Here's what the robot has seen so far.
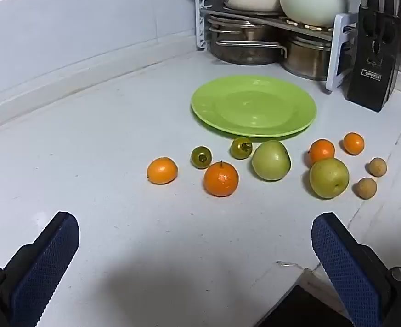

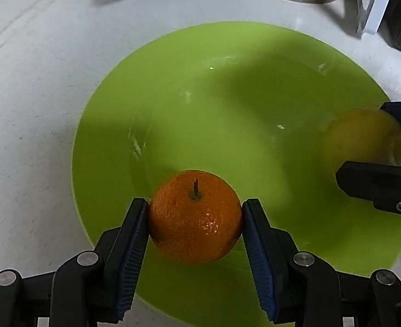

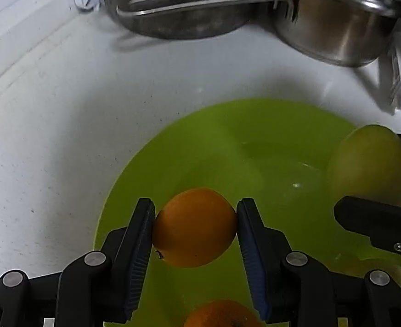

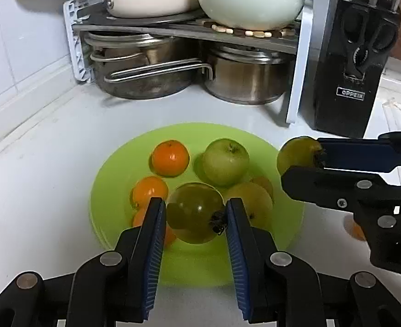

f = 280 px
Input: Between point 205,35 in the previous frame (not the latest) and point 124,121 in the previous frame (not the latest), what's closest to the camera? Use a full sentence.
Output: Of point 205,35 in the previous frame (not the latest) and point 124,121 in the previous frame (not the latest), the camera is closer to point 124,121 in the previous frame (not the latest).
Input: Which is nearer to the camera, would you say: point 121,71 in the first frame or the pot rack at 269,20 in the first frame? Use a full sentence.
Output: Weighing point 121,71 in the first frame against the pot rack at 269,20 in the first frame for camera distance, the nearer is the pot rack at 269,20 in the first frame.
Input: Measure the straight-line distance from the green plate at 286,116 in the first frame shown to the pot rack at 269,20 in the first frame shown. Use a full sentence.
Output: From the green plate at 286,116 in the first frame shown to the pot rack at 269,20 in the first frame shown it is 0.244 m.
